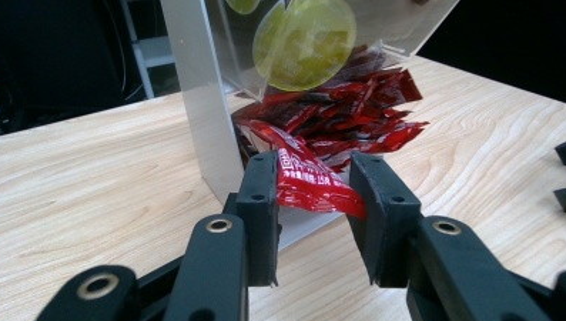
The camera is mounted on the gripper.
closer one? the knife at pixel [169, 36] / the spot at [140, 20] not in the image
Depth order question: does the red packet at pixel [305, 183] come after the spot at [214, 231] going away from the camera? yes
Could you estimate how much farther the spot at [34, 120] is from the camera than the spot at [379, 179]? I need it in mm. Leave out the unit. 1488
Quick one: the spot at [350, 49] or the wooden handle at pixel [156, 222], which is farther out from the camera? can't see any wooden handle
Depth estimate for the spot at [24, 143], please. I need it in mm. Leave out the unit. 375
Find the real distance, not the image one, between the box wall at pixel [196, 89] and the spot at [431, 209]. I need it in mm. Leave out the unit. 226
